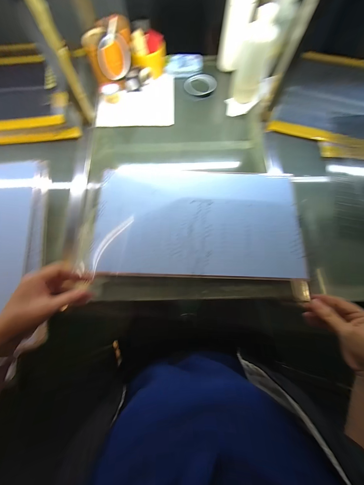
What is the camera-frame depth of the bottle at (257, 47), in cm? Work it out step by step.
Opposite edges: (271, 3), (242, 103)
Real span across the view ≈ 27.4 cm
Apparent span = √((271 − 242)² + (103 − 3)²) = 104 px
Focal length ≈ 170 px
Distance from the camera = focal length × real span ÷ apparent span = 170 × 27.4 ÷ 104 = 44.8 cm
